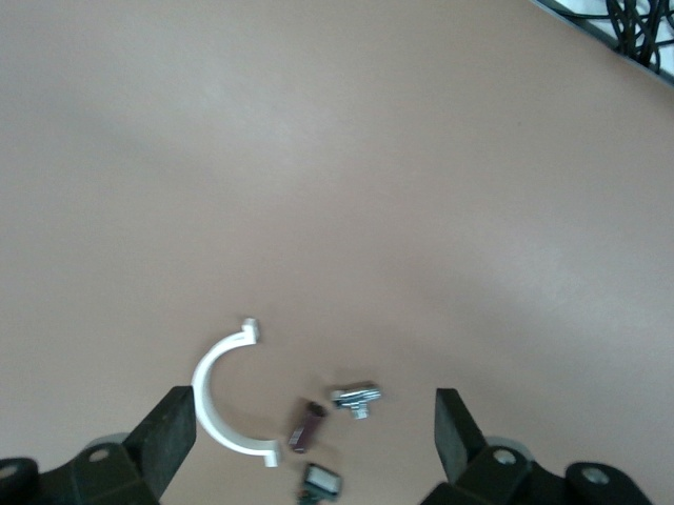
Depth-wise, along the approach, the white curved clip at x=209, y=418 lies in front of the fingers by 14 inches.
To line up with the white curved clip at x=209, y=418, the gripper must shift left.
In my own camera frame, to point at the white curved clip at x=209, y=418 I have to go down.
